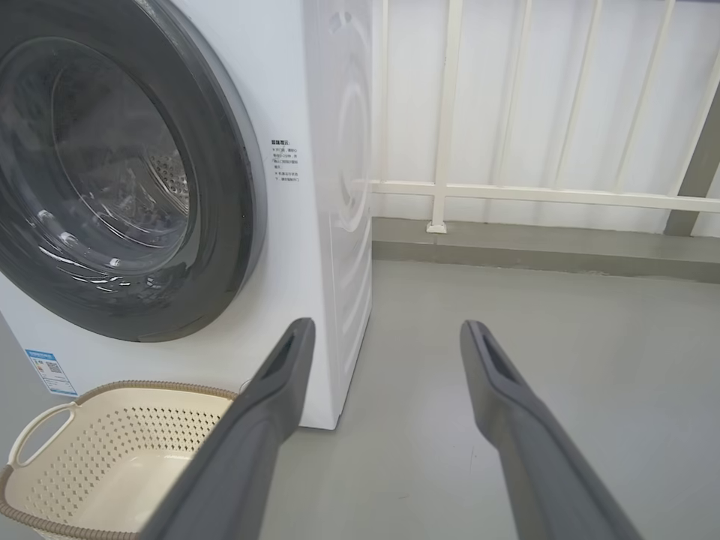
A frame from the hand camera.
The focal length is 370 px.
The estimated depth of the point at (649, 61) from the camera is 102 centimetres.
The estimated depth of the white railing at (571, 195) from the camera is 120 centimetres.
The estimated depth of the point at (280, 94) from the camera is 39 centimetres.
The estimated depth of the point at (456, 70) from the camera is 107 centimetres.
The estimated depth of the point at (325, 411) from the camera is 61 centimetres.
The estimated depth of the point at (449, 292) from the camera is 111 centimetres.
